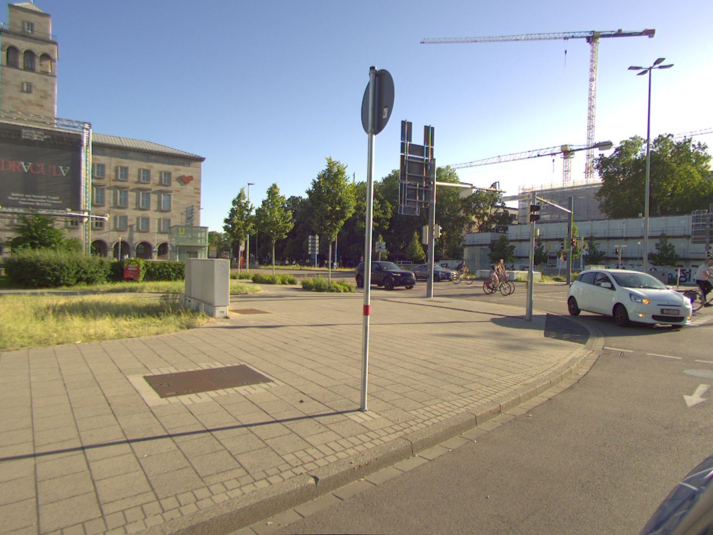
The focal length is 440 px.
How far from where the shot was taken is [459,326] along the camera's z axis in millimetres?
10450

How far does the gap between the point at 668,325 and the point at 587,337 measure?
378cm

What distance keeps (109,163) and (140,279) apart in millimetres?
61655

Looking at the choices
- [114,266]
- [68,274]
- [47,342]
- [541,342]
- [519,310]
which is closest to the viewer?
[47,342]

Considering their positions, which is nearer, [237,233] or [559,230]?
[237,233]

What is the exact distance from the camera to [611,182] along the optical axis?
245 feet

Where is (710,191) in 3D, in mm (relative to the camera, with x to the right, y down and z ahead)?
(50311, -10499, 65160)

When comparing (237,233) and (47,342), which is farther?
(237,233)

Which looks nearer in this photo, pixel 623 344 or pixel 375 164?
pixel 375 164

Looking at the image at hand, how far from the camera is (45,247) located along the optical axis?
23.8 meters

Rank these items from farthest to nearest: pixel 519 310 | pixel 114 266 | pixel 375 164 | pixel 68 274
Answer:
1. pixel 114 266
2. pixel 68 274
3. pixel 519 310
4. pixel 375 164

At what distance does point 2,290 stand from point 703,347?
22522 millimetres

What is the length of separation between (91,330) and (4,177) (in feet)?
69.5

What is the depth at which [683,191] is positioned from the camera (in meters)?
65.6

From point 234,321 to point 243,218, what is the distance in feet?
84.1

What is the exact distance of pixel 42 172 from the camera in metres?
23.5

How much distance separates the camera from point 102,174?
72.8m

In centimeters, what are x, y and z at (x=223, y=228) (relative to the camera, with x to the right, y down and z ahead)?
(-1010, -279, 3306)

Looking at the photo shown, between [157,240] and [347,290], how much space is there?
6696 cm

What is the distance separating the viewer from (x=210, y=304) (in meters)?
10.8

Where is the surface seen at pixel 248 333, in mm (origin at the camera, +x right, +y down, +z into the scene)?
(-1957, 1143, 7954)

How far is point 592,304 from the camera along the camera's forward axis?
13.6 m

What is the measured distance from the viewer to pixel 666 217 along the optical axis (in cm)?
6083
